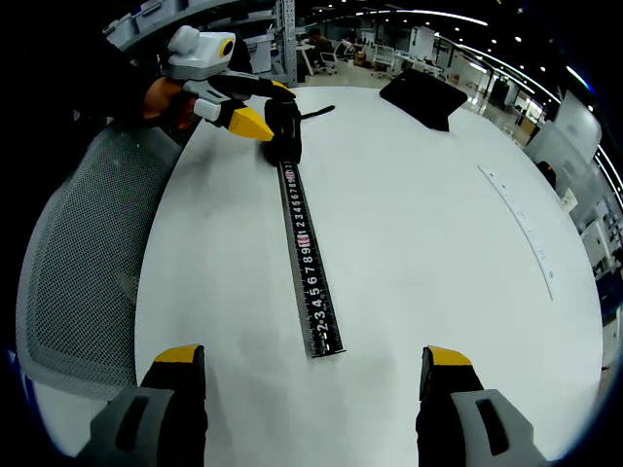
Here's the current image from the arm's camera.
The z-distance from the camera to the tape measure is 15.6 centimeters.
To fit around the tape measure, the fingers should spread 2.5 centimeters.
